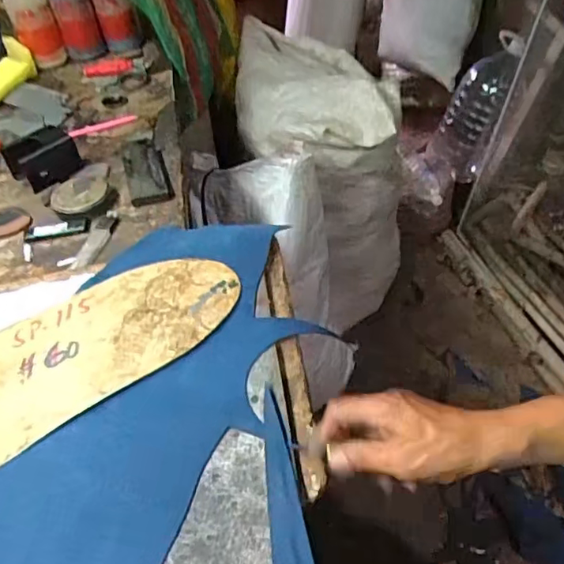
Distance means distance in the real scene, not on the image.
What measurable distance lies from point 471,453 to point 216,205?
861 millimetres

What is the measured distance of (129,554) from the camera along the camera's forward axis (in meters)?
0.440

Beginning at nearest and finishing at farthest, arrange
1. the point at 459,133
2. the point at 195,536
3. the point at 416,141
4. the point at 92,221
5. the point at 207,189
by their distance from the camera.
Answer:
the point at 195,536
the point at 92,221
the point at 207,189
the point at 459,133
the point at 416,141

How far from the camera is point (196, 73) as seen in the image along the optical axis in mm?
1200

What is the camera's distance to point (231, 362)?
546 millimetres

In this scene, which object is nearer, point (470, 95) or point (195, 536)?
point (195, 536)

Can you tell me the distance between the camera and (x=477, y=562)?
123.7cm

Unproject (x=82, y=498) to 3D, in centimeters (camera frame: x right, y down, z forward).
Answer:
(-16.5, 17.9, 47.5)

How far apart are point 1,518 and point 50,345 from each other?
6.60 inches

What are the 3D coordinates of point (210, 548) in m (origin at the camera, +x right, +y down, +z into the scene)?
(-0.056, 0.209, 0.443)

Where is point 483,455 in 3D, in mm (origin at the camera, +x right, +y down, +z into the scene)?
(143, 123, 391)

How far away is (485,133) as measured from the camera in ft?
5.608

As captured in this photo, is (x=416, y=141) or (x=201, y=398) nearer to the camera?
(x=201, y=398)

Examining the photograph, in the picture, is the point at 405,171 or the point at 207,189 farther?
the point at 405,171

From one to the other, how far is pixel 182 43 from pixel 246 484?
93.3cm

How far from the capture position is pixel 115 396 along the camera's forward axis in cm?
53.7

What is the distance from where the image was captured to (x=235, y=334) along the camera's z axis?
0.564 meters

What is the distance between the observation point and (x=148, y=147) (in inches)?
33.76

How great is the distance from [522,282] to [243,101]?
3.257 feet

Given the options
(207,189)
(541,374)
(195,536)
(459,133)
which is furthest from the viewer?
(459,133)

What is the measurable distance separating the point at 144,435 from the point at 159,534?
0.290 feet

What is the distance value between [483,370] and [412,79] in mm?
1011

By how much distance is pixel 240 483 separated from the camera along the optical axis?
1.550 feet
